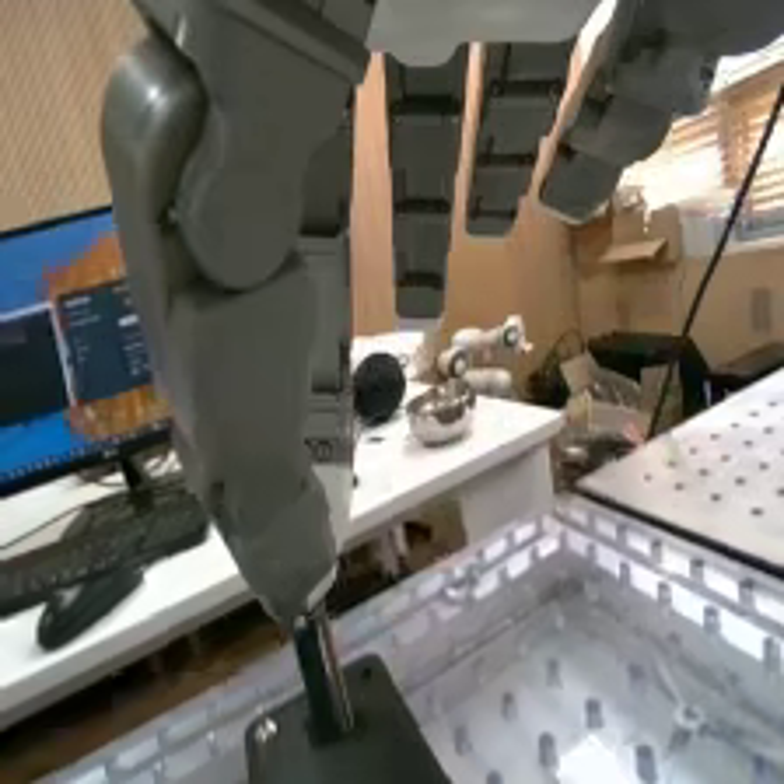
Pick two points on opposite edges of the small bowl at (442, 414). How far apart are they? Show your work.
Physical size ≈ 10.8 cm
Edge pixels: (410, 427), (475, 401)
Size in pixels = √((475 - 410)² + (427 - 401)²) = 70 px
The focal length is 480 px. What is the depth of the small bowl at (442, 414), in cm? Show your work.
Depth = focal length × physical size / size in pixels = 480 × 10.8 / 70 = 74.1 cm
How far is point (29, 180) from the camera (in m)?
2.182
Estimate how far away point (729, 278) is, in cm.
247.1
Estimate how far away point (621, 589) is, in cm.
25.8
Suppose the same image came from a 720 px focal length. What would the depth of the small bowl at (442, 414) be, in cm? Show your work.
Depth = focal length × physical size / size in pixels = 720 × 10.8 / 70 = 111.1 cm
